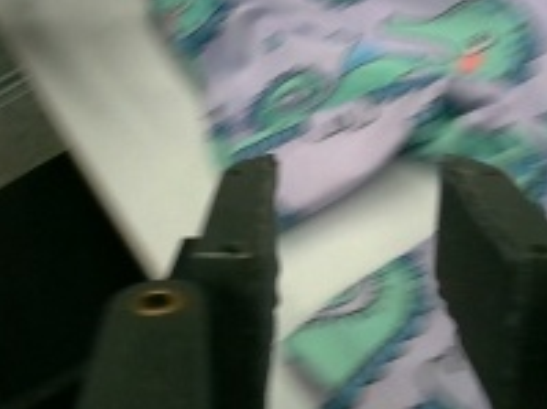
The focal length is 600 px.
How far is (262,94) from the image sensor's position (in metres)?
0.237

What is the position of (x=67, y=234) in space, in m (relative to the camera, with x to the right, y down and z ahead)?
(-0.086, 0.012, 0.258)

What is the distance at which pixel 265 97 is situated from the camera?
0.236 m

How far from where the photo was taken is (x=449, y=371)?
0.548ft

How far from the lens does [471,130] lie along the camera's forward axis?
0.211 metres

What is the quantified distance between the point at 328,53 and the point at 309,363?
0.123 m

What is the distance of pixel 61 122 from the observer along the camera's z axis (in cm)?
25.2

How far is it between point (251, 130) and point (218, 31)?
0.163 feet

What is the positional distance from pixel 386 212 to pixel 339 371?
0.057 m

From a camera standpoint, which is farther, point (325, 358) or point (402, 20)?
point (402, 20)

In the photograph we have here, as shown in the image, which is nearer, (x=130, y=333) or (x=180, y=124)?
(x=130, y=333)

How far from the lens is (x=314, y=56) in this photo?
235 millimetres

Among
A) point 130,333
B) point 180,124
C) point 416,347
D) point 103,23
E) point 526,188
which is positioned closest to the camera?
point 130,333

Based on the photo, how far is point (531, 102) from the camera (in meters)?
0.213

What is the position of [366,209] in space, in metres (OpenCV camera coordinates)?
(0.032, 0.002, 0.203)

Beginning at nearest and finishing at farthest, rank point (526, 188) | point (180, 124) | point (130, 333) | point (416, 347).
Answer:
point (130, 333) < point (416, 347) < point (526, 188) < point (180, 124)

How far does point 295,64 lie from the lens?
0.237 m

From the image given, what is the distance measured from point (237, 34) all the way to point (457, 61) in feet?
0.295

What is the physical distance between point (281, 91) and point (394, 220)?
7.1 centimetres

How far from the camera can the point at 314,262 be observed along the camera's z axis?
195mm

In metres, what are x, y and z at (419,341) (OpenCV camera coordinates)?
(0.042, 0.040, 0.174)

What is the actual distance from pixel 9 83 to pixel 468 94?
107.2 centimetres

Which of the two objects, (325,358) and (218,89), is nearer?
(325,358)
